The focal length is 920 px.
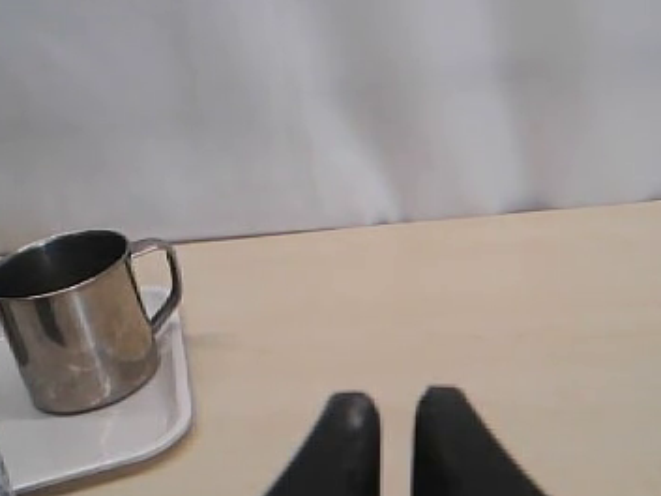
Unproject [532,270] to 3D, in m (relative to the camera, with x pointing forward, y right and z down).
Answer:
(0.665, 0.147, 0.016)

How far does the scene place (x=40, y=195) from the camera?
31.49 inches

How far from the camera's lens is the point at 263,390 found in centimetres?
56.5

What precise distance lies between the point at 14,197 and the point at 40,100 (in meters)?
0.096

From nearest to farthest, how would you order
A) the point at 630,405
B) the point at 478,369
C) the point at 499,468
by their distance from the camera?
the point at 499,468
the point at 630,405
the point at 478,369

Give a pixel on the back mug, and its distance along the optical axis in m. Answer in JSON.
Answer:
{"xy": [87, 319], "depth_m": 0.541}

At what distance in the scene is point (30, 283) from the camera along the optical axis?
1.918ft

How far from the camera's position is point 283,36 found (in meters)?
0.716

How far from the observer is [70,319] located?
536 millimetres

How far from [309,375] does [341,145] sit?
0.245 m

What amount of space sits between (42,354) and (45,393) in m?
0.029

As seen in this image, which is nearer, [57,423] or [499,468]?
[499,468]

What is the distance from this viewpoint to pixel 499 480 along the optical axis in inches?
3.56

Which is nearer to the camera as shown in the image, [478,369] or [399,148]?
[478,369]

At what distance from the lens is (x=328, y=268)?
715mm

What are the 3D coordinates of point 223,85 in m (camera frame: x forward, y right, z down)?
(0.738, -0.085, -0.130)

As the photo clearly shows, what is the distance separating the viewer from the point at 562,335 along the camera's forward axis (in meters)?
0.574

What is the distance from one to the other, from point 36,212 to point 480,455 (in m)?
0.763
